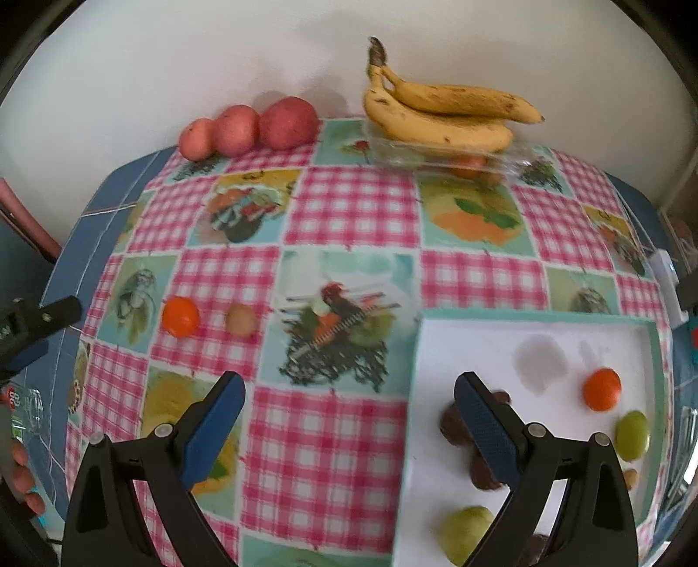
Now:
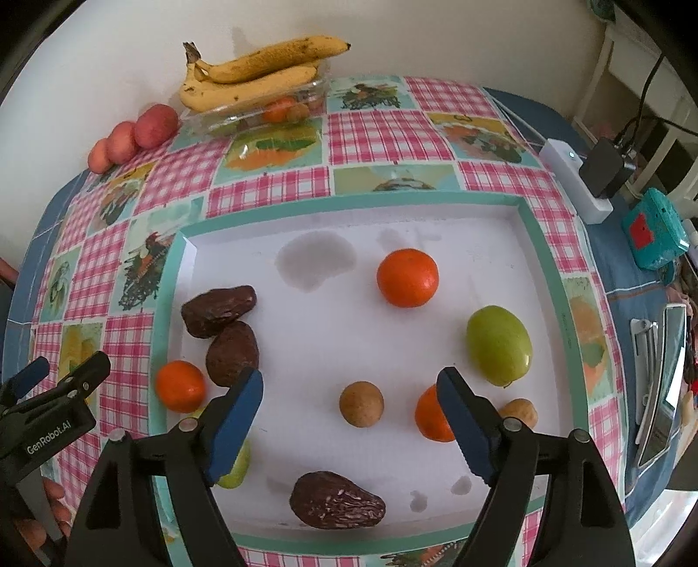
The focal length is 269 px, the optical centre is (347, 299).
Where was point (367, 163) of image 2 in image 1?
[566, 266]
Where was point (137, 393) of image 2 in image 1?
[328, 493]
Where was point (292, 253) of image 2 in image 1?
[527, 356]
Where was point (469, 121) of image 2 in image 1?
[608, 219]
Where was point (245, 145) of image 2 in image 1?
[442, 197]
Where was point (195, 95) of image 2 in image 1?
[392, 114]
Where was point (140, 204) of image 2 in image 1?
[295, 230]
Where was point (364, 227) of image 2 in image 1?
[571, 337]
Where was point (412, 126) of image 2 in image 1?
[580, 223]
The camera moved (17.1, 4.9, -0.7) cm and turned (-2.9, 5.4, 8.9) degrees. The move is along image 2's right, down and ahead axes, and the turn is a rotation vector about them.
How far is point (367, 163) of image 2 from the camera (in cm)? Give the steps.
In image 1: (566, 266)
Lens distortion: too large to triangulate
Depth ≈ 22.2 cm
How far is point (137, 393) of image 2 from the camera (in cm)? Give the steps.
In image 1: (328, 493)
Lens distortion: too large to triangulate
Depth ≈ 16.5 cm
